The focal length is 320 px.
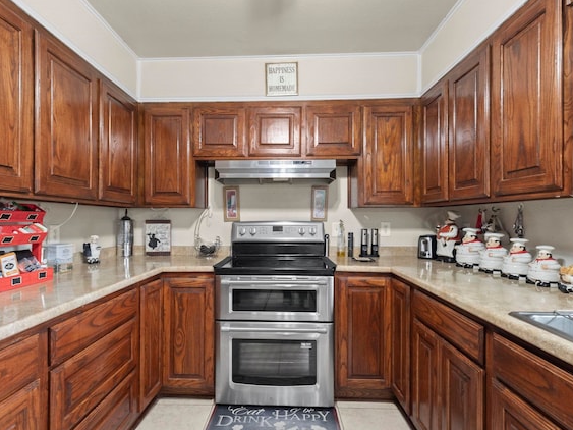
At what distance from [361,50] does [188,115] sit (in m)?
1.40

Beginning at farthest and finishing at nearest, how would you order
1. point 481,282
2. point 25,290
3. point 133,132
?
point 133,132 > point 481,282 > point 25,290

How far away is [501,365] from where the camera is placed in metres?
1.10

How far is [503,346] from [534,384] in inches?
6.0

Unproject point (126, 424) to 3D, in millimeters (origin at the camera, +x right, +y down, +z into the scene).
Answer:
(-859, 1122, 1702)

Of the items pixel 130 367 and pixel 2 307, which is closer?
pixel 2 307

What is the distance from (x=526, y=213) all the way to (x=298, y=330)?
148cm

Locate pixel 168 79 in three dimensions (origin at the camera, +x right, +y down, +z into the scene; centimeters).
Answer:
(-94, -107, 252)

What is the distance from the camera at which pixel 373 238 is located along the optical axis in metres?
2.67

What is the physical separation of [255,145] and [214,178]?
0.54 metres

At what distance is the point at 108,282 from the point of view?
1.55 m

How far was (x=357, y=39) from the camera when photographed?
231 centimetres

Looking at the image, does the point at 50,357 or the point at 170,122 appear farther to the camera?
the point at 170,122

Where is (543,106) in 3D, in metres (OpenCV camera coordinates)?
(1.00, -0.42, 1.30)

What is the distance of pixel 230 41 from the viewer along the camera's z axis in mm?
2309

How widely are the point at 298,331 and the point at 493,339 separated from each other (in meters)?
1.18

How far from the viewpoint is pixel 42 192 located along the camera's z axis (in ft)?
4.84

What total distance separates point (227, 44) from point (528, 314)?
2.36 m

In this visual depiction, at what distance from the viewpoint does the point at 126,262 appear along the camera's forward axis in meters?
2.29

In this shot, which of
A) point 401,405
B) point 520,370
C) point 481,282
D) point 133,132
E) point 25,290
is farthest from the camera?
point 133,132

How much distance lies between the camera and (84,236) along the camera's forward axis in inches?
89.0

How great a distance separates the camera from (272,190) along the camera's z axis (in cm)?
276

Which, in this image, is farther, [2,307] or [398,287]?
[398,287]
